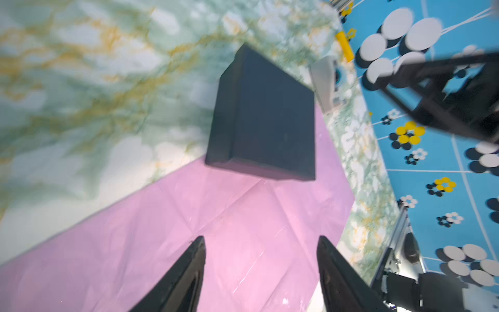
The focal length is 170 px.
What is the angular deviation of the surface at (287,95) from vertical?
89 degrees
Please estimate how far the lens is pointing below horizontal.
54 degrees
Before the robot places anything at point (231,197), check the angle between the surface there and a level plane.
2 degrees
